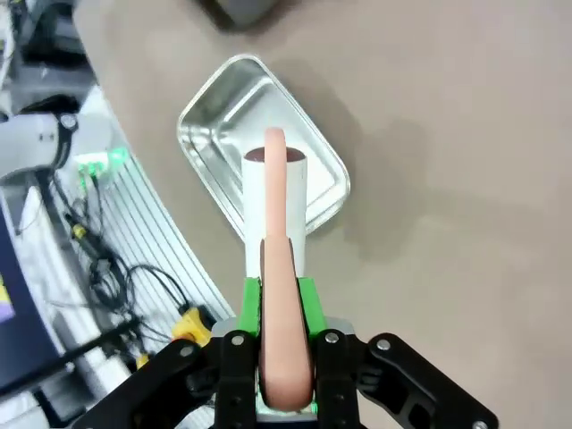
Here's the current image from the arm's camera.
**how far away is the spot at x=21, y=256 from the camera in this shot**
Roughly 741 mm

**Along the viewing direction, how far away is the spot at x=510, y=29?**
Roughly 226 mm

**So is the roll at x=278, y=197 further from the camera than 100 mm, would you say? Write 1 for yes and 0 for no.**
1

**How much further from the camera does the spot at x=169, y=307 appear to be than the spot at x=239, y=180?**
Roughly 308 mm

